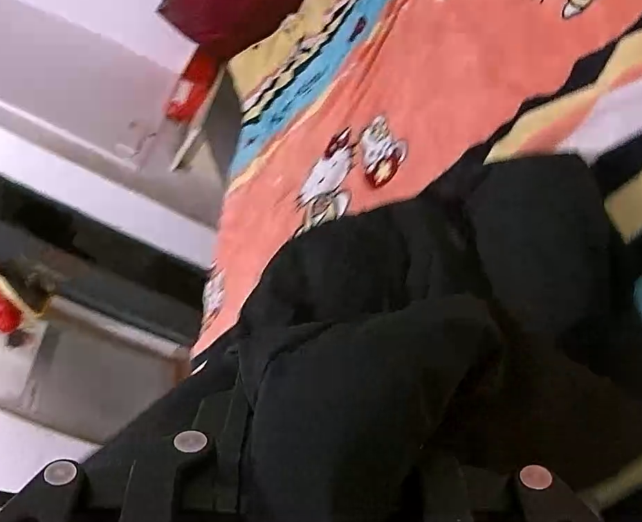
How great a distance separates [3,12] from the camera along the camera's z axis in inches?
49.62

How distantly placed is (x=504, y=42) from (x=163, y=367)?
101.99 inches

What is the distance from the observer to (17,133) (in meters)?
1.180

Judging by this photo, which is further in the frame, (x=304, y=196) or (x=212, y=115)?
(x=212, y=115)

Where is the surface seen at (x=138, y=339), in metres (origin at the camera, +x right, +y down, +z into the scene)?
(-1.126, 0.494, 2.426)

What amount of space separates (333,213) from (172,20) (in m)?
1.343

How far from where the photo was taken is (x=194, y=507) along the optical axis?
0.214ft

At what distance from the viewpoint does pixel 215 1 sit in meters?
1.347

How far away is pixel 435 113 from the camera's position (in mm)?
524

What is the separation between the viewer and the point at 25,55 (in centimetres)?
128.2

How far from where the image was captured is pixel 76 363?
2163 millimetres

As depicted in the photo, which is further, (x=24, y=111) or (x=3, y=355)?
(x=3, y=355)

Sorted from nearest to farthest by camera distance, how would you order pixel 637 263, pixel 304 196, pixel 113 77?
pixel 637 263
pixel 304 196
pixel 113 77

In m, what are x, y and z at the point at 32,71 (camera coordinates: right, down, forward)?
(-1.143, -0.752, 1.279)

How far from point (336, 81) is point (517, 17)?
515 mm

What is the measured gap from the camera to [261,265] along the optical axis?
2.491 ft

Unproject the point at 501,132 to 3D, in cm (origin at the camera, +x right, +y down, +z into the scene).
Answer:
(18.7, -12.9, 39.3)

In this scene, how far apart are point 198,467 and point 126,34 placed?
2.040 metres

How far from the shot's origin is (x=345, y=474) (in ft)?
0.222

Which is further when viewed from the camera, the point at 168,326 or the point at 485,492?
the point at 168,326

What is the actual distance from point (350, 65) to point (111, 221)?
1137 mm

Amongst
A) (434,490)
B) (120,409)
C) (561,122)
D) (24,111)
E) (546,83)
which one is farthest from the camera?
(120,409)

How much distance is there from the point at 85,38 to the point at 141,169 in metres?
0.772
